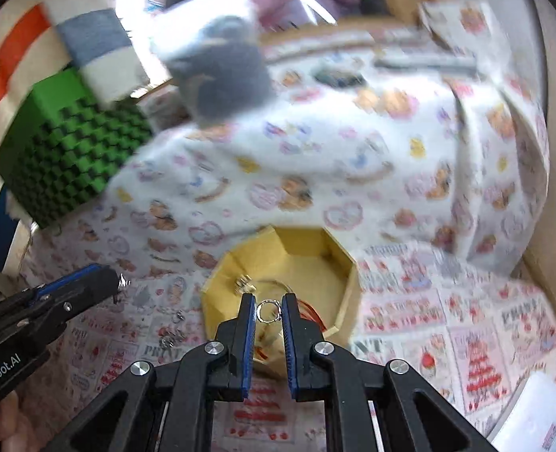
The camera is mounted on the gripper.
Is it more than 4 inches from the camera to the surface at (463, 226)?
yes
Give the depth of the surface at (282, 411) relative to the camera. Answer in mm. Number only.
135
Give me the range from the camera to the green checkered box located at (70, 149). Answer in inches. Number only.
5.8
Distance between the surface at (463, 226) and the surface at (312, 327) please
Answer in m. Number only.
0.186
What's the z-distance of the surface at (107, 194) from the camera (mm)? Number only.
205
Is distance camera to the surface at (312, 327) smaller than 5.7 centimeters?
no
